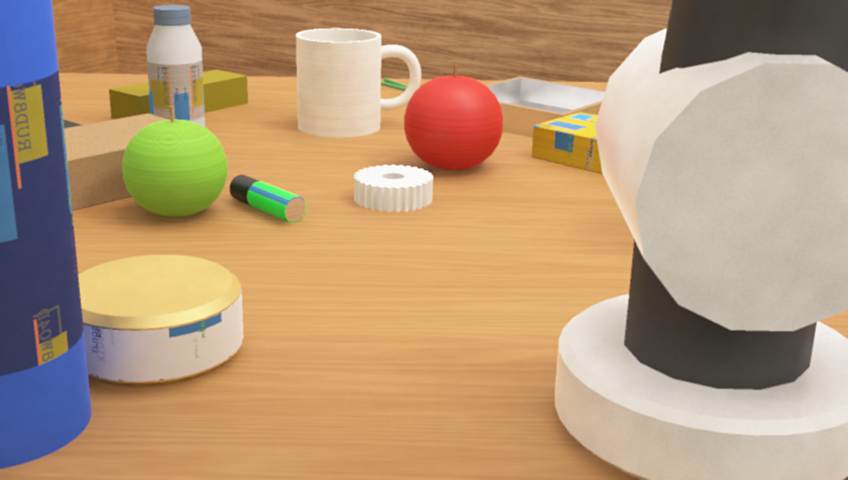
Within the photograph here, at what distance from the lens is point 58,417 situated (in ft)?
1.390

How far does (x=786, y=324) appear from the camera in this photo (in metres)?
0.387

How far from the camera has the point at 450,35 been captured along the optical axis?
3.904 meters

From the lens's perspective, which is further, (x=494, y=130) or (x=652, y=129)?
(x=494, y=130)

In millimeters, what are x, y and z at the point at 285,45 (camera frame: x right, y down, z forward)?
(-571, -802, 4333)

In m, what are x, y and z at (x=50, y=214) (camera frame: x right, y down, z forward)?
(-0.142, -0.010, 0.401)

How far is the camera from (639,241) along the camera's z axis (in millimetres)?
383

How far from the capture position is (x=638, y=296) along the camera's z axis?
43.3cm

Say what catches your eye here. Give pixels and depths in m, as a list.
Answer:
- battery [268, 198]: 0.698 m
- mug [345, 81]: 0.891 m

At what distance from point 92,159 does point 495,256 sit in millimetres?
282

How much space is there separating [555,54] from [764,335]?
3380 mm

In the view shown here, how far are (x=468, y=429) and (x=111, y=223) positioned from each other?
337mm

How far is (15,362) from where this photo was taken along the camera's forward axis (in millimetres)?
402

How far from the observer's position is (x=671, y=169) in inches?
14.49

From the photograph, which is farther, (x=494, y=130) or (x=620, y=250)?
(x=494, y=130)

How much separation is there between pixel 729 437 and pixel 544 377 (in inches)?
4.71

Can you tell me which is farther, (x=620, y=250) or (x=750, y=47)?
(x=620, y=250)

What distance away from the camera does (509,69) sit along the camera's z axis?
3.813 m
